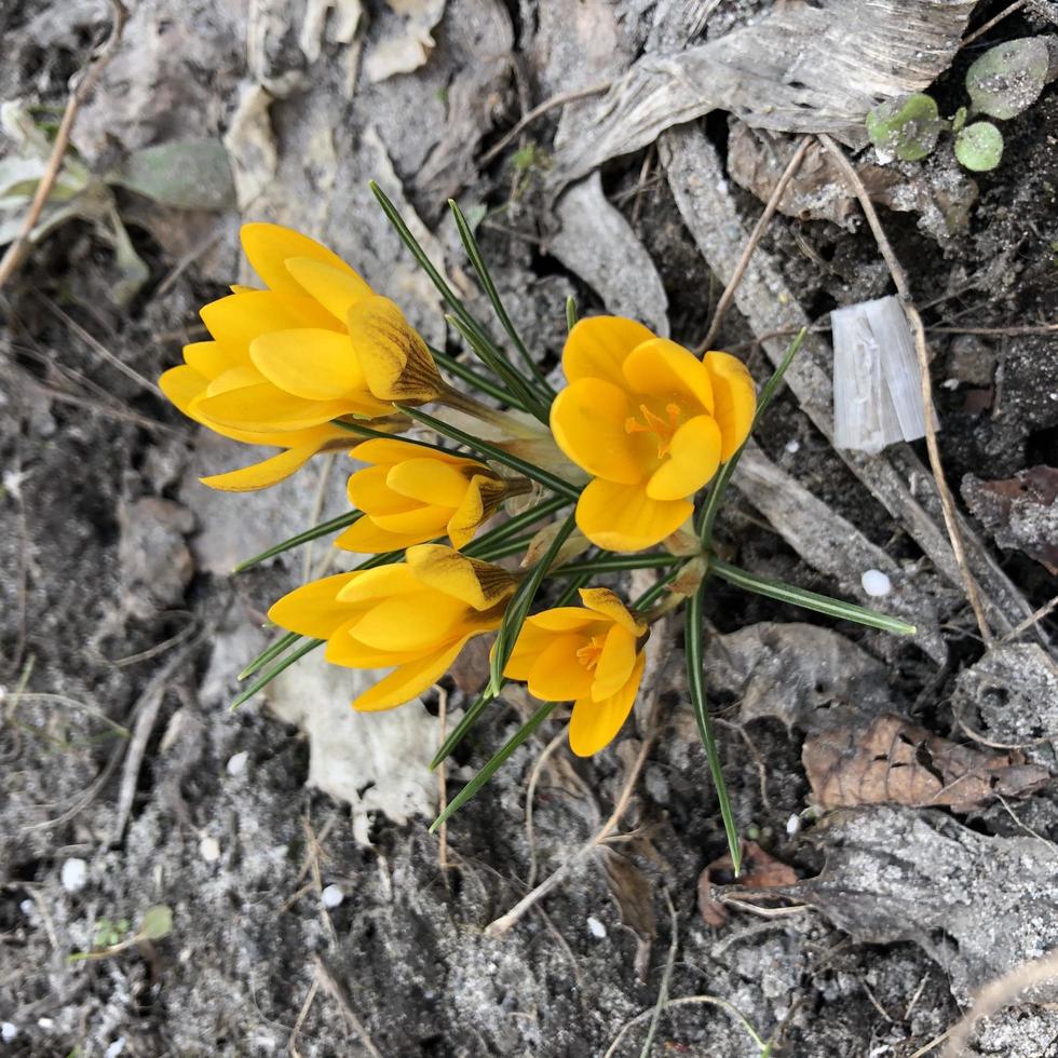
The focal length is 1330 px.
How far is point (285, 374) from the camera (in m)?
0.234
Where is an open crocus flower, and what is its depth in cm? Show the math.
Location: (296, 357)
Edges: (197, 420), (391, 301)
Apparent size = √((391 − 197)² + (420 − 301)²) = 228 px
Real size ≈ 4.2 cm
Depth = focal length × real size / apparent size = 1330 × 4.2 / 228 = 24.5 cm
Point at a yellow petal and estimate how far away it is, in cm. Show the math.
Location: (262, 471)
Edges: (212, 488), (319, 450)
Apparent size = √((319 − 212)² + (488 − 450)²) = 114 px
Real size ≈ 2.2 cm
Depth = focal length × real size / apparent size = 1330 × 2.2 / 114 = 25.7 cm
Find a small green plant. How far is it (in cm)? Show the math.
Location: (987, 97)
Edges: (879, 153), (1049, 65)
Apparent size = √((1049 − 879)² + (153 − 65)²) = 191 px
Real size ≈ 3.9 cm
Depth = focal length × real size / apparent size = 1330 × 3.9 / 191 = 27.2 cm
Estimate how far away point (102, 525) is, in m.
0.380
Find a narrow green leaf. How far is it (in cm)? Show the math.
Location: (705, 719)
Edges: (688, 600), (735, 875)
Apparent size = √((735 − 688)² + (875 − 600)²) = 279 px
Real size ≈ 5.8 cm
Depth = focal length × real size / apparent size = 1330 × 5.8 / 279 = 27.6 cm
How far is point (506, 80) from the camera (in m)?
0.340
